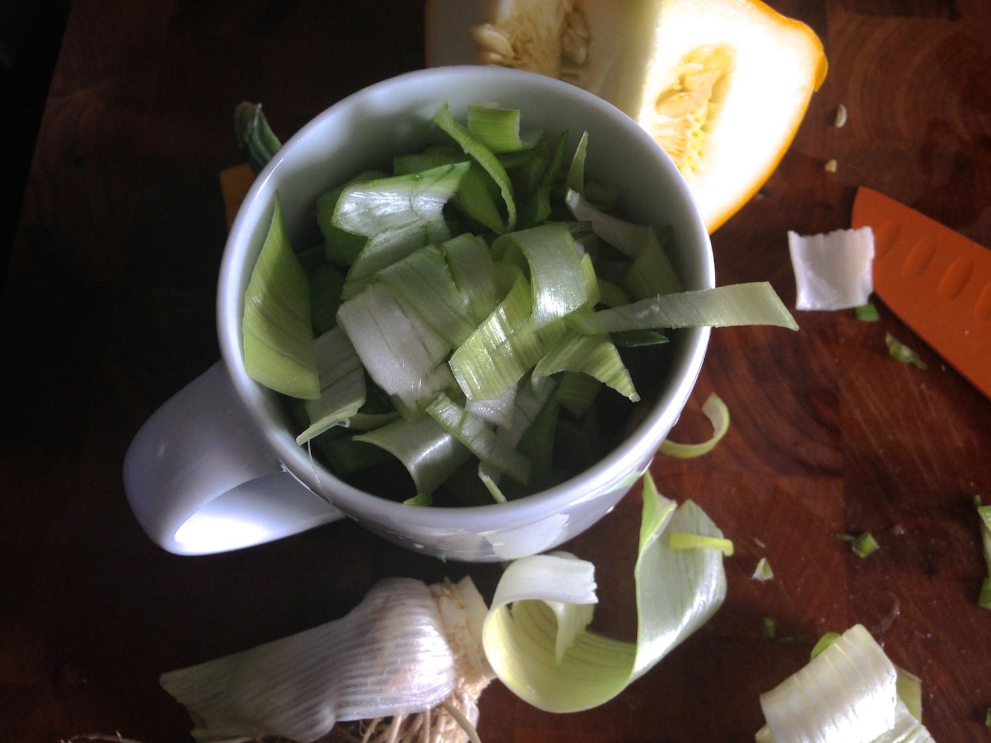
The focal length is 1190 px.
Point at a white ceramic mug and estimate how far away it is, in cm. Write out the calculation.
Location: (251, 431)
Opposite edges: (164, 546), (639, 130)
Apparent size = sqrt((639 - 164)^2 + (546 - 130)^2) = 631 px
Actual size: about 11.1 cm
Distance = focal length * actual size / apparent size = 1190 * 11.1 / 631 = 20.9 cm
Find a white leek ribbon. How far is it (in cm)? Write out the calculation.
Location: (587, 651)
Opposite edges: (495, 673), (721, 534)
Apparent size = sqrt((721 - 495)^2 + (673 - 534)^2) = 265 px
Actual size: about 5.6 cm
Distance = focal length * actual size / apparent size = 1190 * 5.6 / 265 = 25.1 cm
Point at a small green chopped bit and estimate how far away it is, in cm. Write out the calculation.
Location: (699, 542)
Opposite edges: (668, 539), (733, 547)
Apparent size = sqrt((733 - 668)^2 + (547 - 539)^2) = 65 px
Actual size: about 1.4 cm
Distance = focal length * actual size / apparent size = 1190 * 1.4 / 65 = 25.6 cm
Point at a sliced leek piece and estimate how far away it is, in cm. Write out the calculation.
Location: (692, 311)
Opposite edges: (567, 321), (781, 303)
Apparent size = sqrt((781 - 567)^2 + (321 - 303)^2) = 215 px
Actual size: about 3.5 cm
Distance = focal length * actual size / apparent size = 1190 * 3.5 / 215 = 19.4 cm
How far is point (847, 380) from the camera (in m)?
0.274
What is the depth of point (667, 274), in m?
0.208
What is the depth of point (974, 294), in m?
0.272
